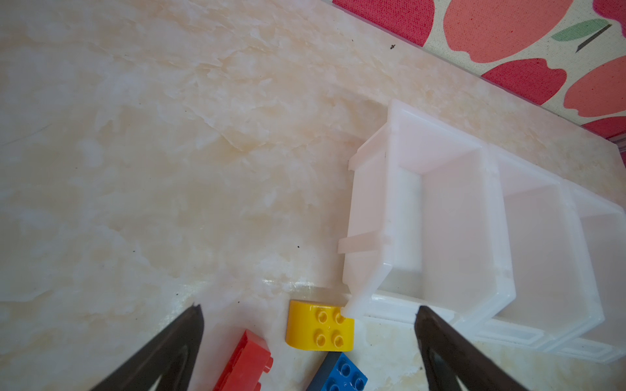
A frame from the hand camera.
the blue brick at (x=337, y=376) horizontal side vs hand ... right
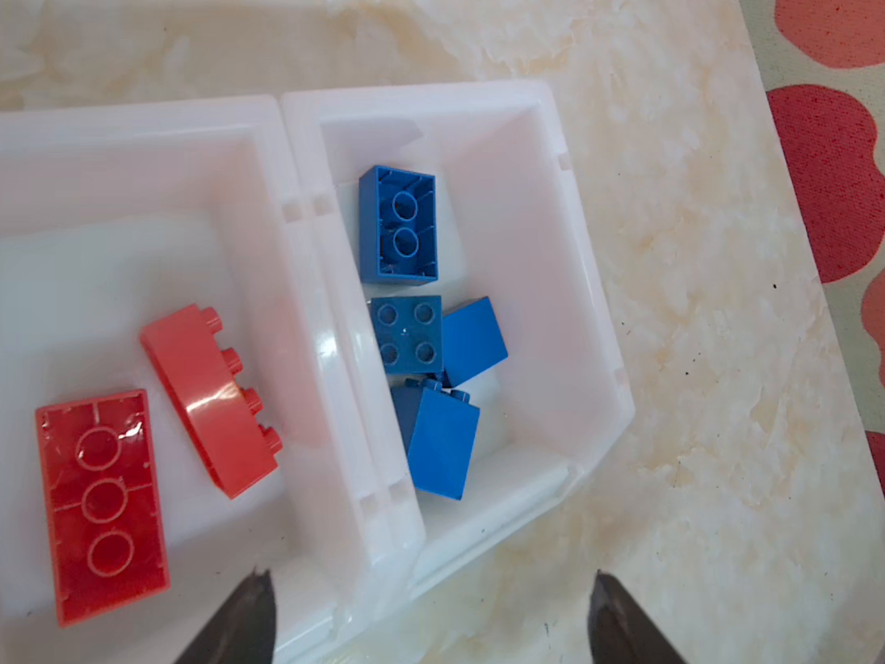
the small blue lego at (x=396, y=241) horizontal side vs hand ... left
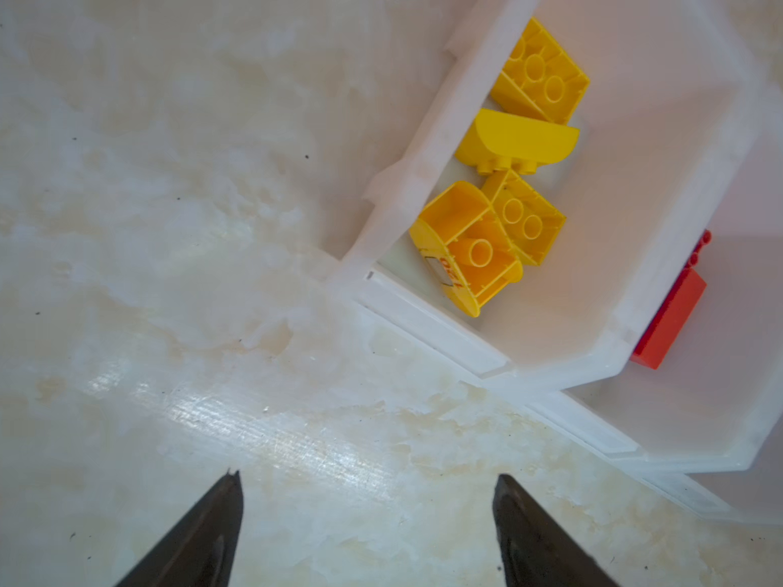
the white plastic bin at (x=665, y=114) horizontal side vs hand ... right
